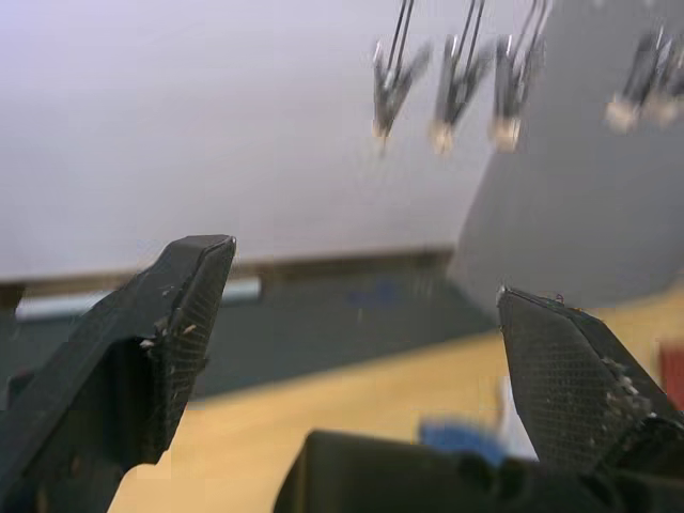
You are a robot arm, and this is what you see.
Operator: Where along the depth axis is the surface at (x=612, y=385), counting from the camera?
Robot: 6.8 centimeters
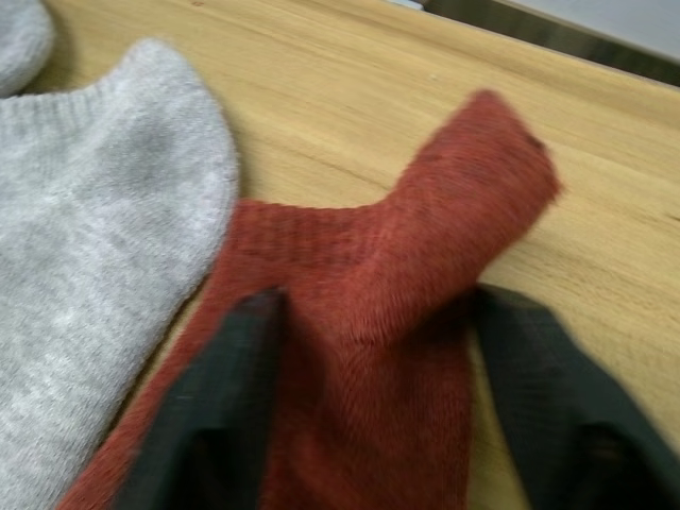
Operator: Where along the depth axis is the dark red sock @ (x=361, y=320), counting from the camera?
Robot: 8.6 centimeters
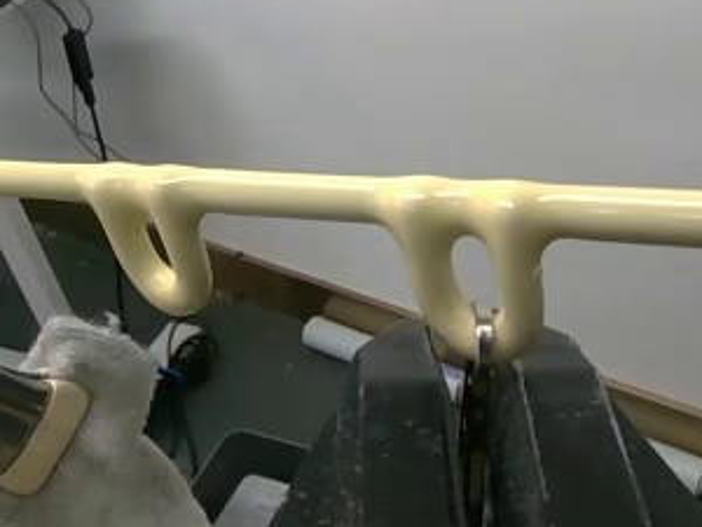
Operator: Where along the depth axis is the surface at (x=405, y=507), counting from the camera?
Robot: 6.6 centimeters
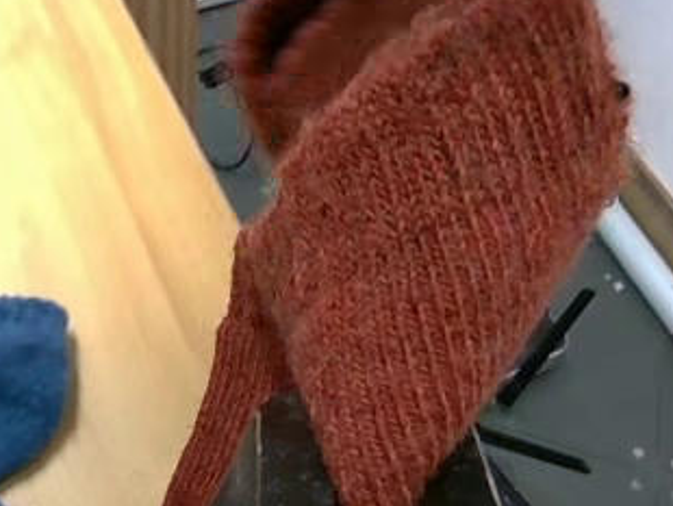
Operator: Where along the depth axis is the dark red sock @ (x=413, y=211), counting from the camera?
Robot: 7.2 centimeters
